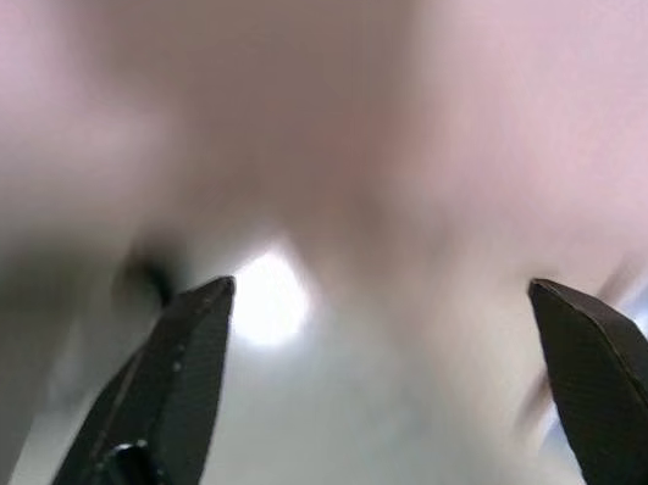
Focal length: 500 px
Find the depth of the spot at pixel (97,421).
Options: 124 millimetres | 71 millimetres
71 millimetres
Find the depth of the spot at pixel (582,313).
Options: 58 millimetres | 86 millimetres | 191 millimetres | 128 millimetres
86 millimetres
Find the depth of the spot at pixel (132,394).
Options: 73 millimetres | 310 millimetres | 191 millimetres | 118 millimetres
73 millimetres
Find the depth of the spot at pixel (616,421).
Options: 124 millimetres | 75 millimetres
75 millimetres
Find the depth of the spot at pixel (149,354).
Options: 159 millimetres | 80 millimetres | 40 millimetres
80 millimetres
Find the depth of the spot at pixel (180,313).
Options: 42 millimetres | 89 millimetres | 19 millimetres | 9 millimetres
89 millimetres
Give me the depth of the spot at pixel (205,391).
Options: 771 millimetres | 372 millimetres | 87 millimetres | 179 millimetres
87 millimetres
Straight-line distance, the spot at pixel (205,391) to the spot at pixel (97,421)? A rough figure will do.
19 millimetres
